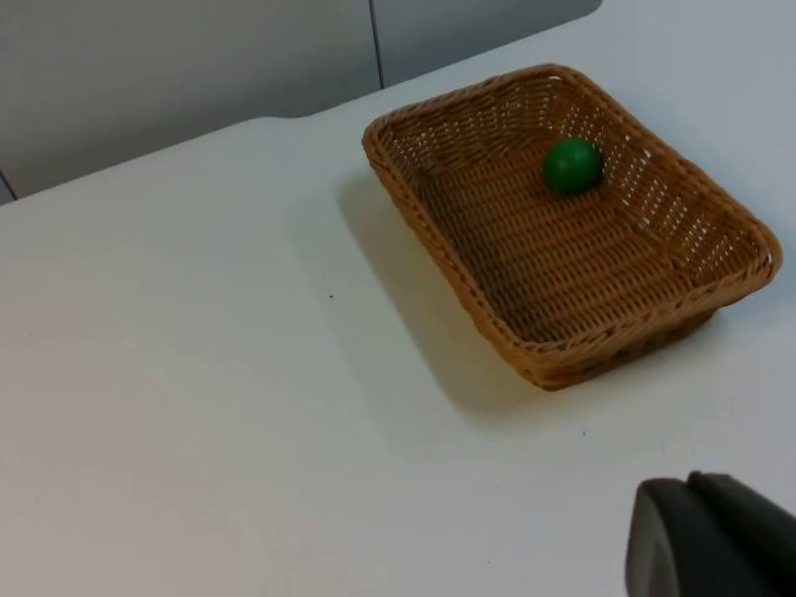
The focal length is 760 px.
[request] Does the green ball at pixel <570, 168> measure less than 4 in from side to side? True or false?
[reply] true
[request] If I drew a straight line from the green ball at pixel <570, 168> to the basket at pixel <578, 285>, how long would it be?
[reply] approximately 4.1 in
